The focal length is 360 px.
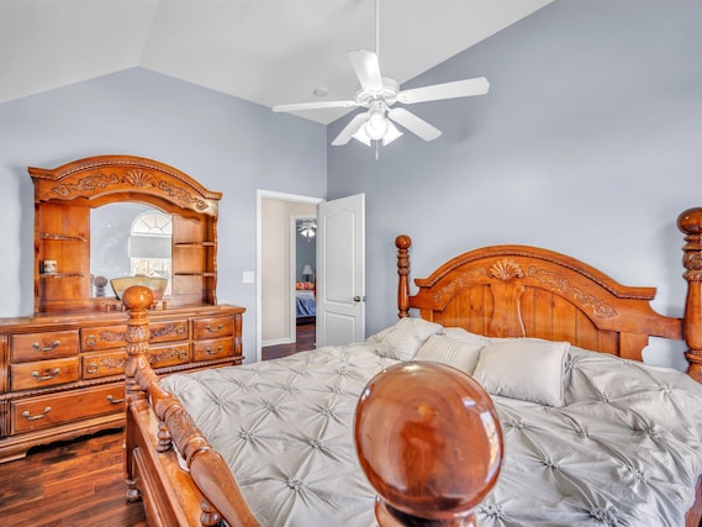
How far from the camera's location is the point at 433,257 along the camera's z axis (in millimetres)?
3247

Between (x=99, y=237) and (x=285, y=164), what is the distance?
1998mm

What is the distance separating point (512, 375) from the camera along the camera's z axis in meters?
1.86

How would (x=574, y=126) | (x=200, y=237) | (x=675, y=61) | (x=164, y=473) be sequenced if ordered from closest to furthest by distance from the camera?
(x=164, y=473) → (x=675, y=61) → (x=574, y=126) → (x=200, y=237)

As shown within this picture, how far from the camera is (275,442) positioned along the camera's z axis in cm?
128

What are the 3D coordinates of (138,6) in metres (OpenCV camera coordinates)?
(-1.35, -1.64, 2.30)

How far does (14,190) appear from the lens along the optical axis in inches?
107

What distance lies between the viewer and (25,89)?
266cm

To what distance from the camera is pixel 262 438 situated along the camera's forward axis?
51.3 inches

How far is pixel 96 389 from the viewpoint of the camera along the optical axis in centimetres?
271

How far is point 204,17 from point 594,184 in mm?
2878

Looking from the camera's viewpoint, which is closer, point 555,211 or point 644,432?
point 644,432

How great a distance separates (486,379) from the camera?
1925mm

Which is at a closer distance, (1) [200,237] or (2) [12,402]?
(2) [12,402]

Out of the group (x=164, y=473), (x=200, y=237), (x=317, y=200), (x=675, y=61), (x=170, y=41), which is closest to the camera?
(x=164, y=473)

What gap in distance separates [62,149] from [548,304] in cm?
388

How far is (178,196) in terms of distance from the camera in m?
3.24

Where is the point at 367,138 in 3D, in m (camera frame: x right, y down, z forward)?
(0.10, -0.75, 2.18)

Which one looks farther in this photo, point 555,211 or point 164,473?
point 555,211

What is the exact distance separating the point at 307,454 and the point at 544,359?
1.31 meters

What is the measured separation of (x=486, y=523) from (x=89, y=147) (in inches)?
145

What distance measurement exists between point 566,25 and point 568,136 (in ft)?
2.43

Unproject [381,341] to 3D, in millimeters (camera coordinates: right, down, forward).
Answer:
(233, 587, 2740)
